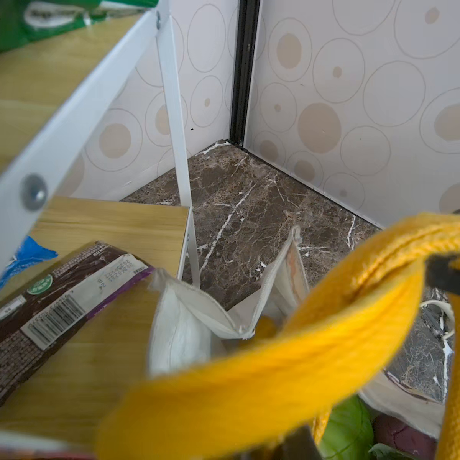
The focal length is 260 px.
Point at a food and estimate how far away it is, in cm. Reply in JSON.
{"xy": [9, 344], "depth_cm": 16.2}
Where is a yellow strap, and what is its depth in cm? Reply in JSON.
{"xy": [272, 384], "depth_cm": 6.6}
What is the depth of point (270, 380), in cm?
6.6
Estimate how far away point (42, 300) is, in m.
0.179
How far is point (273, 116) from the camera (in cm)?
63.3
